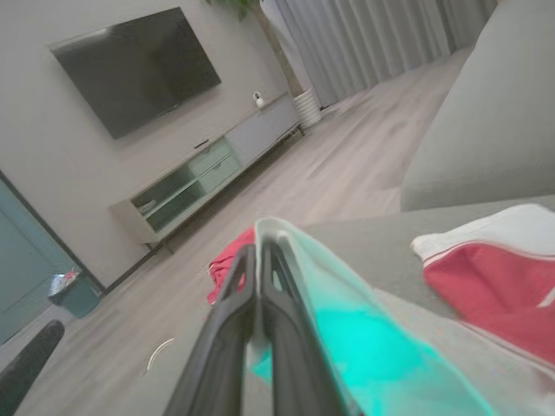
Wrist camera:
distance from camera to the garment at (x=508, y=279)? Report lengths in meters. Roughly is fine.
0.24 meters
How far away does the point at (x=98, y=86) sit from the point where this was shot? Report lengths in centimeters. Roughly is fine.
216 centimeters
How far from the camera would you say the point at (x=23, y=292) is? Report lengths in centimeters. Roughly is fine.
223 centimeters
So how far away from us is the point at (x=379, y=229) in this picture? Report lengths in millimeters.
448 millimeters
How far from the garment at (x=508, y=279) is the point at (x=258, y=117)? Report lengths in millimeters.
2768 millimeters
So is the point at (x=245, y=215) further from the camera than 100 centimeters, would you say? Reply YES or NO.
YES
